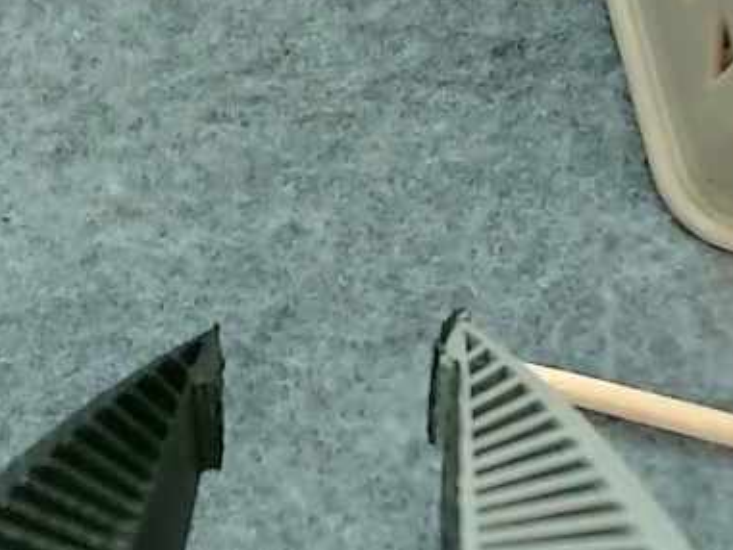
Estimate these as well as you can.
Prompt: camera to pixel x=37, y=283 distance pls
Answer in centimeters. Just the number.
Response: 17.4

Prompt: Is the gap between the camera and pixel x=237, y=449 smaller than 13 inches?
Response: Yes.

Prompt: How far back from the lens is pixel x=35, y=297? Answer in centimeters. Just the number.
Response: 17.4

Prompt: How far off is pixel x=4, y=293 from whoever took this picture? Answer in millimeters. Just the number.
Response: 174

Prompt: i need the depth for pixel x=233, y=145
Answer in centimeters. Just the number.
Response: 17.8

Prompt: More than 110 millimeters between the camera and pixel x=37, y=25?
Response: Yes.

